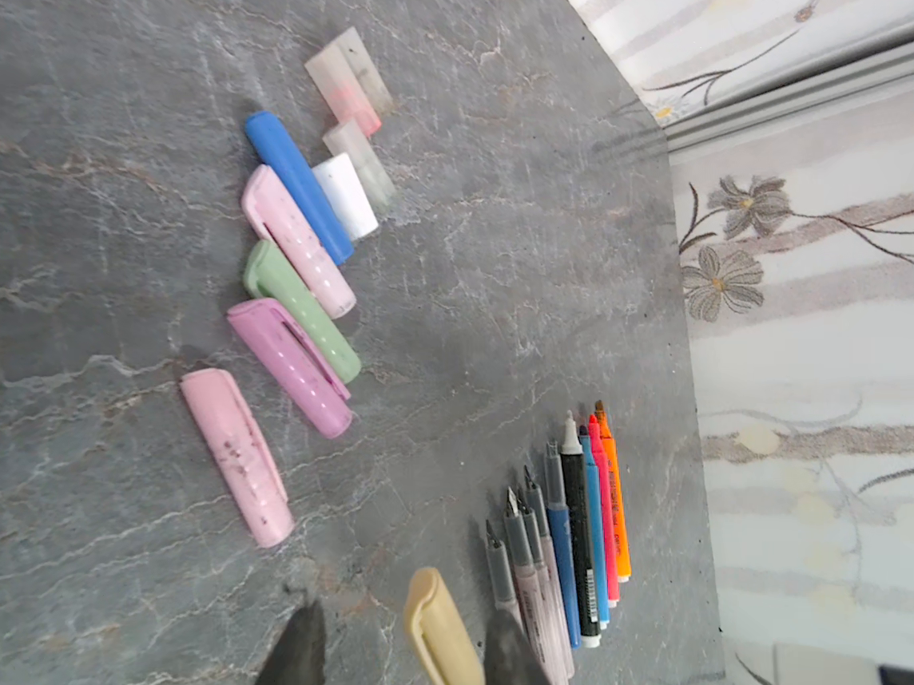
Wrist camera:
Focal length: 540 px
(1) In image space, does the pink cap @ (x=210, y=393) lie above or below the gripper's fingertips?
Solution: Above
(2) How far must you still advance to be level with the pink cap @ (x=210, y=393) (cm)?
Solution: 6.9 centimeters
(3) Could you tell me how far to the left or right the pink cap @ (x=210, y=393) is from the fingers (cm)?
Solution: Left by 5.5 centimeters
